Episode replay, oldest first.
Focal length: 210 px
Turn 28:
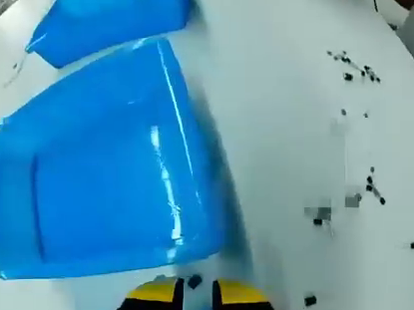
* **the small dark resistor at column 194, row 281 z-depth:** 12 cm
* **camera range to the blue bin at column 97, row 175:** 14 cm
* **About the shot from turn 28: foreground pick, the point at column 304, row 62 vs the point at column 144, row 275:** The point at column 144, row 275
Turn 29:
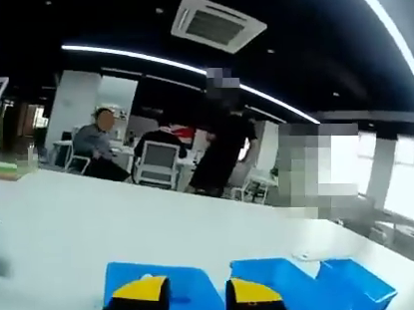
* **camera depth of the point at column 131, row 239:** 38 cm
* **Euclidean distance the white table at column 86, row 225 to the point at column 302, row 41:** 281 cm
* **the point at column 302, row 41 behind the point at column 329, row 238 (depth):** 147 cm
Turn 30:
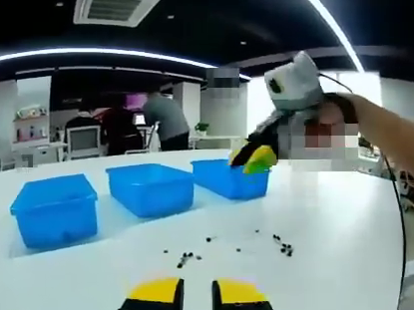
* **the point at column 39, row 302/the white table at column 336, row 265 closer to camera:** The point at column 39, row 302
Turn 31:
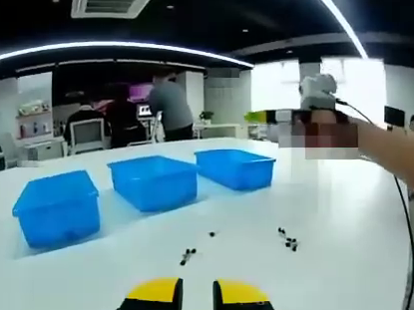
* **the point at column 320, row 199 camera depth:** 35 cm
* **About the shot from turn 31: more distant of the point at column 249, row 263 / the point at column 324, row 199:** The point at column 324, row 199
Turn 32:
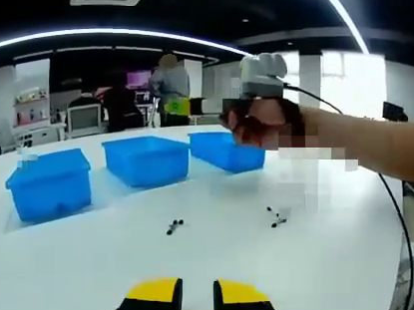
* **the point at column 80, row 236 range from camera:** 17 cm
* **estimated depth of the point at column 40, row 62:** 273 cm
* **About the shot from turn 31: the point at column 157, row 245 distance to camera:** 22 cm
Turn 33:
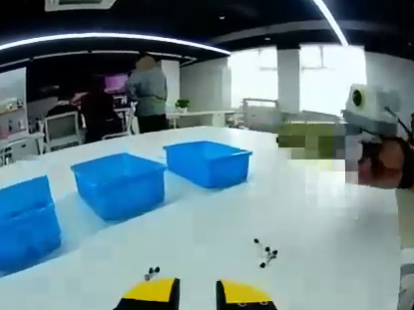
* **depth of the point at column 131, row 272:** 16 cm
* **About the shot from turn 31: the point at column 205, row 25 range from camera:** 315 cm
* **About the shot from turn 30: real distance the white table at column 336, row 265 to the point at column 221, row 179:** 28 cm
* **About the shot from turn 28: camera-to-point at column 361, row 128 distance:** 14 cm
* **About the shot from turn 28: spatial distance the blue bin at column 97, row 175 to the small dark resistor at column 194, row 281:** 10 cm
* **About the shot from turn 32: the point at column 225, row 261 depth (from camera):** 16 cm
